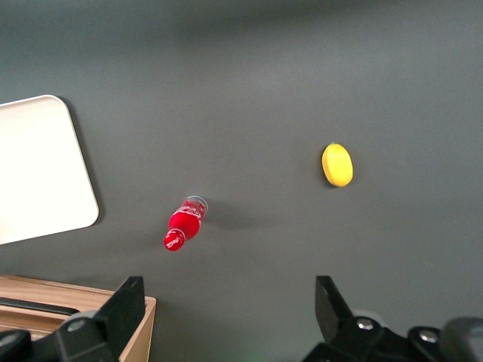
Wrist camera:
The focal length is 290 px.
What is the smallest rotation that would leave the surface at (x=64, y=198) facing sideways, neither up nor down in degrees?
90°
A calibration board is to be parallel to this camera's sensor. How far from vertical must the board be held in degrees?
82°
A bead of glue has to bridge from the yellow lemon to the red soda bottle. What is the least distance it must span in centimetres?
23.6 cm
